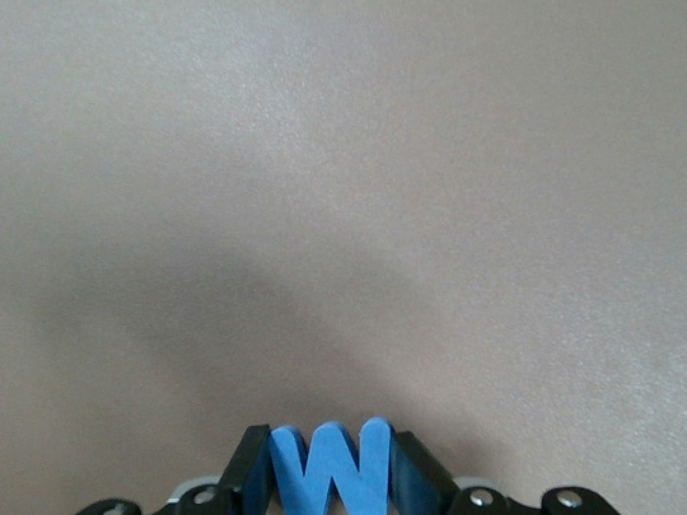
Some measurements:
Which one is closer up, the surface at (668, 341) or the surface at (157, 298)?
the surface at (668, 341)
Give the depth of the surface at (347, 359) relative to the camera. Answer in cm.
~15.9 cm
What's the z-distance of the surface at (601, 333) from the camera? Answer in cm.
~14.7 cm
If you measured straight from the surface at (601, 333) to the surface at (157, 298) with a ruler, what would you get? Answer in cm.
~14.6 cm
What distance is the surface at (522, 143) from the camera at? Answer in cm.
~16.0 cm
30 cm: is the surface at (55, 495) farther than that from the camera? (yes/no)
no
